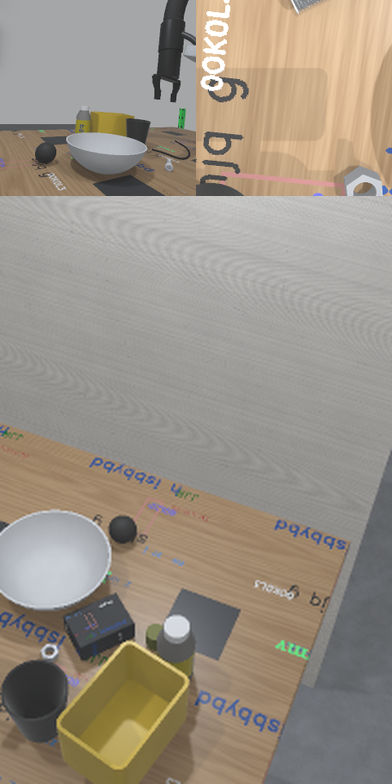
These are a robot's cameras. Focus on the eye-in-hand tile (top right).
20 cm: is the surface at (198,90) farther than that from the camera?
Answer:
Yes
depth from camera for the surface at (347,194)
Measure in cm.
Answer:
About 26.0 cm
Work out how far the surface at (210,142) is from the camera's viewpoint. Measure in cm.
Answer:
About 25.8 cm
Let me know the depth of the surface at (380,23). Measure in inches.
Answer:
About 9.5 in
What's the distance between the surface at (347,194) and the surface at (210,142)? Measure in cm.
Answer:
About 8.0 cm
